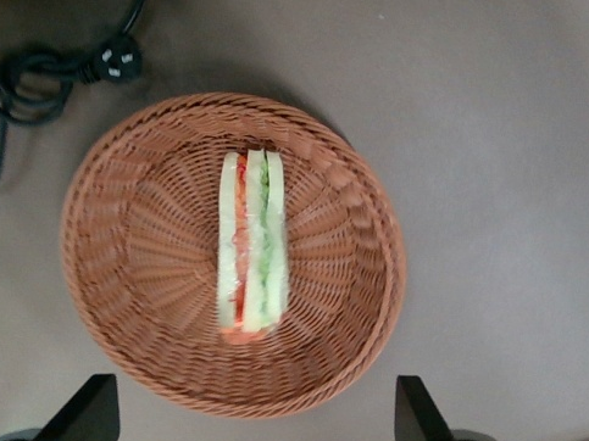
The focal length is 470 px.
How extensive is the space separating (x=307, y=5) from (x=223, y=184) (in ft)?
0.517

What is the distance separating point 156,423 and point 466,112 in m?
0.451

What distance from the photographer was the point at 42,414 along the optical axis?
534mm

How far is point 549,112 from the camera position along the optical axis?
0.383 metres

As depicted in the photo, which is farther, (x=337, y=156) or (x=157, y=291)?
(x=157, y=291)

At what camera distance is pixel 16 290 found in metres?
0.487

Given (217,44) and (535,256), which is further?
(535,256)

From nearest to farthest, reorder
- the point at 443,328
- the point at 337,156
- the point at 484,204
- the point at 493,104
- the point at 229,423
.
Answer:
the point at 337,156, the point at 493,104, the point at 484,204, the point at 443,328, the point at 229,423

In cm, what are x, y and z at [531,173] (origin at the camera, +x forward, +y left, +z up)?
(39.9, -20.0, 4.0)

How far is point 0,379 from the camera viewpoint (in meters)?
0.525

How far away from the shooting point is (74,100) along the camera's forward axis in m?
0.421

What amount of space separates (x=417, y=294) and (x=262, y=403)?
0.176 m

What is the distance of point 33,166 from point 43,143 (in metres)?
0.026

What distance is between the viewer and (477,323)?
44.5 cm

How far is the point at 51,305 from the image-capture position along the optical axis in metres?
0.488

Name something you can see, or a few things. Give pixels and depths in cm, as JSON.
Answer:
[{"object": "basket", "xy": [171, 255], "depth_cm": 44.1}]

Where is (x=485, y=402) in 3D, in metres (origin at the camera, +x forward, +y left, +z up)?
(0.469, -0.193, -0.183)

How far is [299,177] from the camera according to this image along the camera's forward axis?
40.4cm
